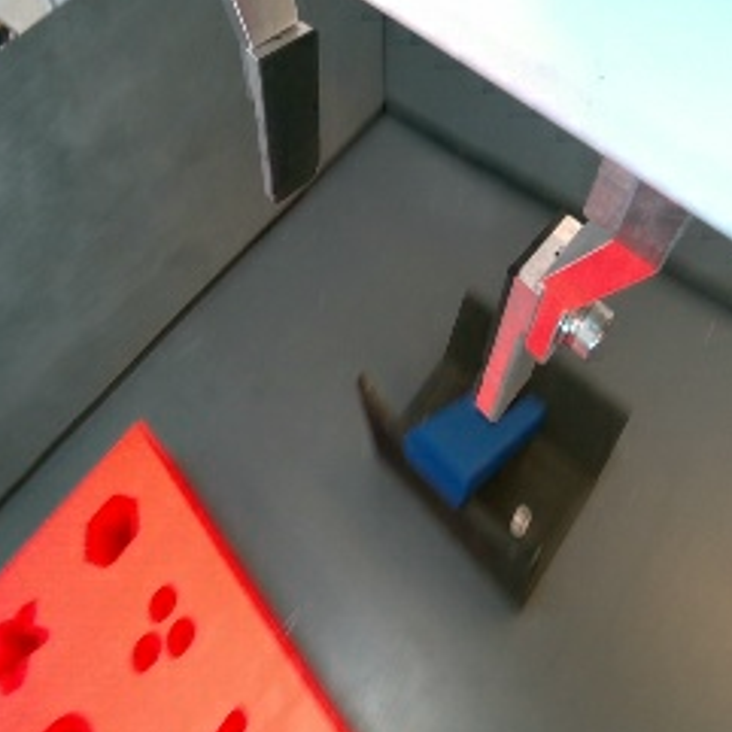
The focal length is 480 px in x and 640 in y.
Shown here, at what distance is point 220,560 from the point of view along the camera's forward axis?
0.274m

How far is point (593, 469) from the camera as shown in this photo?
29.8cm

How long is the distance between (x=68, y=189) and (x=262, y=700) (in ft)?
1.120

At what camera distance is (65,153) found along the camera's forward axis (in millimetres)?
384

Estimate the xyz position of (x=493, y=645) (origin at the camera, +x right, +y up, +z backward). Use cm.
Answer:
(7.4, -12.2, -27.7)

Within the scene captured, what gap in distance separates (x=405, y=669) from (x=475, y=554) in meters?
0.065

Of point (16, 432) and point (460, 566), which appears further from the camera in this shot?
point (16, 432)

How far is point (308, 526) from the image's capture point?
0.327 m

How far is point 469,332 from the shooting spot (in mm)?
343

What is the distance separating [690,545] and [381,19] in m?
0.445

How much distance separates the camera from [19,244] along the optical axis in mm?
373

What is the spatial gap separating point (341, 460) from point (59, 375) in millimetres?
247

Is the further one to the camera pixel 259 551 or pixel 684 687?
pixel 259 551

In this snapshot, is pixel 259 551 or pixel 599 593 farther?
pixel 259 551

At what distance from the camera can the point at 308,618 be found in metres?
0.301

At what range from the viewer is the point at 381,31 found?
494 millimetres

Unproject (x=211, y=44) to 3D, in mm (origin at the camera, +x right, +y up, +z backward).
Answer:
(-142, 221, -427)

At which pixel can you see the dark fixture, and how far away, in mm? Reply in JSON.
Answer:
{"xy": [566, 490], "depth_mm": 300}
